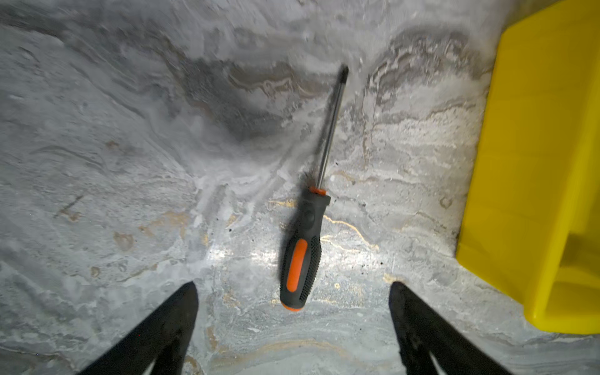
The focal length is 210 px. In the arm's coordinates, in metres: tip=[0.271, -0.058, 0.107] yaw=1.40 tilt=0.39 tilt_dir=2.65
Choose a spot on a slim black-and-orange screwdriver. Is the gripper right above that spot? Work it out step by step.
Slim black-and-orange screwdriver: at (302, 250)
Going straight down, the gripper lands at: (280, 228)
Offset right in the image: about 0.016 m
Offset up in the image: about -0.009 m
Image right, in the arm's axes = (cos(yaw), sin(yaw)) = (cos(1.40), sin(1.40)) = (0.170, 0.985)
Image up, in the arm's axes = (-sin(yaw), cos(yaw)) = (-0.985, 0.170)
Move = offset right * image right + offset up * image up = 0.016 * (0.170, 0.985) + (-0.009) * (-0.985, 0.170) = (0.012, 0.014) m
Goal = tip + move = (0.271, -0.058) + (0.012, 0.014) = (0.283, -0.044) m
Length of the move = sqrt(0.012^2 + 0.014^2) = 0.018 m
Lined up (within 0.02 m)? 0.018 < 0.02, so yes
